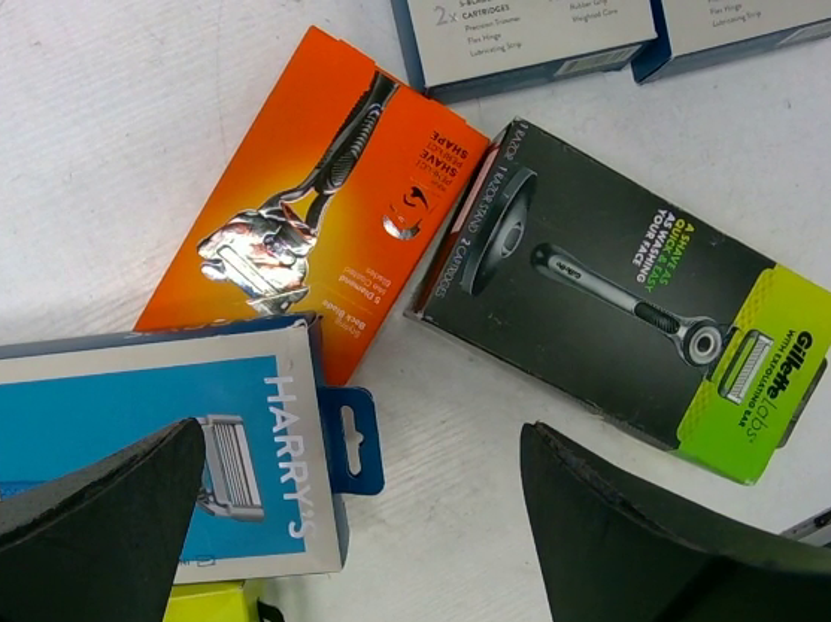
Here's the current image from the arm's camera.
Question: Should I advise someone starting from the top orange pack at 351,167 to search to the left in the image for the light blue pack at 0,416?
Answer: Yes

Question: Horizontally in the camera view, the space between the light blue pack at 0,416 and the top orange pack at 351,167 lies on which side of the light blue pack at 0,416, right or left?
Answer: Right

